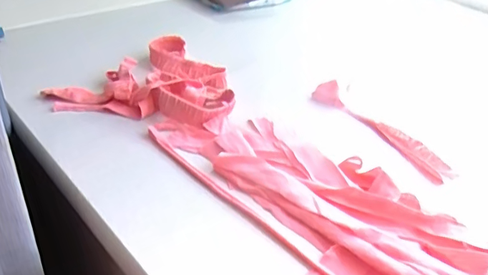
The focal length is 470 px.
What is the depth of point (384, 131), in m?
0.533
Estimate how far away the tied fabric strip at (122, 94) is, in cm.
58.7
